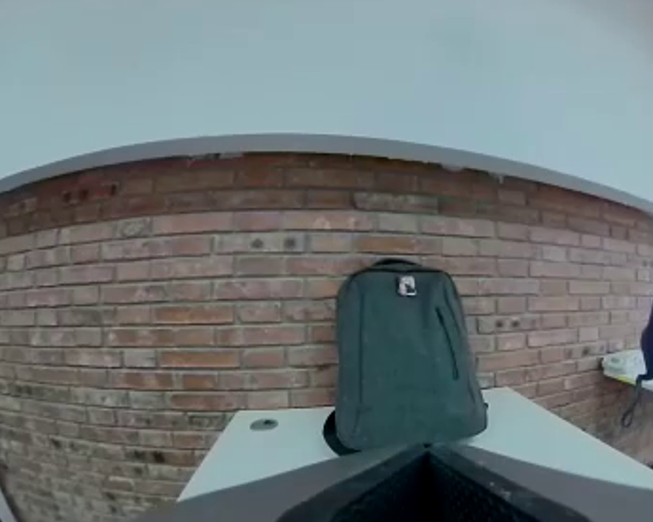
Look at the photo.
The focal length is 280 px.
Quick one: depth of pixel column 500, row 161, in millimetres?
Approximately 637 mm

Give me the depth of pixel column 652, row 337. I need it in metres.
Approximately 0.133 m

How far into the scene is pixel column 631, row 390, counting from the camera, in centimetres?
Approximately 64.7 cm

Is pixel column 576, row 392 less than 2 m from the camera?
Yes

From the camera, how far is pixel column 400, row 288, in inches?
Approximately 24.7 in

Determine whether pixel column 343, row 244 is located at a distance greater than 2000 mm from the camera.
No

